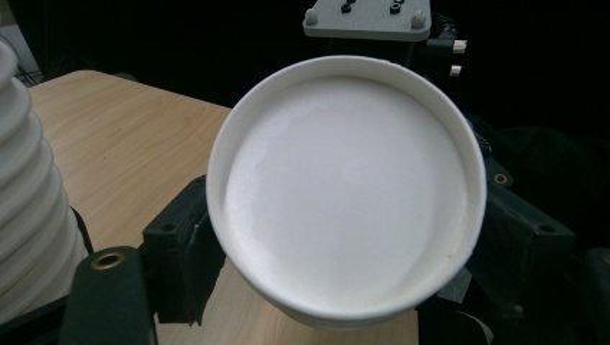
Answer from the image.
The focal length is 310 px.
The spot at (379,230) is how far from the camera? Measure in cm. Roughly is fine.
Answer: 8 cm
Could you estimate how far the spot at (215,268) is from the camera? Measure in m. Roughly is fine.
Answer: 0.08 m
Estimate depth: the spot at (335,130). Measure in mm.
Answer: 85 mm
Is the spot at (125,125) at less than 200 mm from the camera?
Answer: no
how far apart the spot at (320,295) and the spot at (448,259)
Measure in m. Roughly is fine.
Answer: 0.03 m
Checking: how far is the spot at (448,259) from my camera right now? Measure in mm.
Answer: 70 mm
